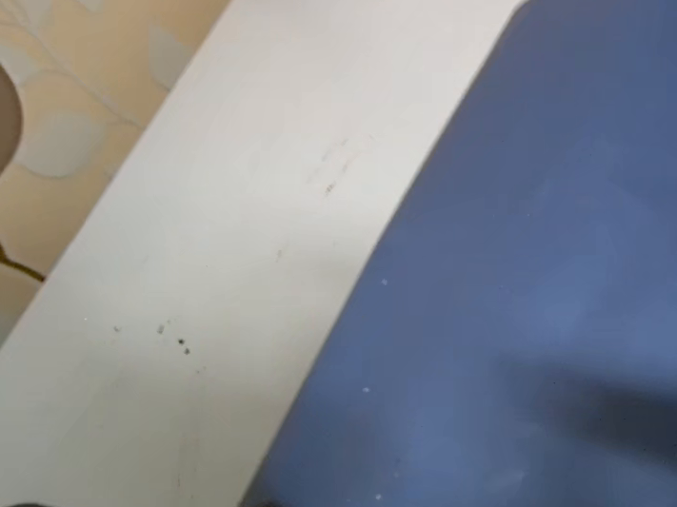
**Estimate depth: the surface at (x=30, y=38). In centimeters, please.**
66.2 centimeters

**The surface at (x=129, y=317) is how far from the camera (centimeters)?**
48.7 centimeters

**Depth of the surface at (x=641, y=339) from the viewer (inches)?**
4.5 inches

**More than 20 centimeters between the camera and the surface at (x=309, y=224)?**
Yes

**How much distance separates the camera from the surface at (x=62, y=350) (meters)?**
0.538 meters

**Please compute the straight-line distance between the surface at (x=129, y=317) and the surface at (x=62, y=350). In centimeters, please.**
7.6 centimeters

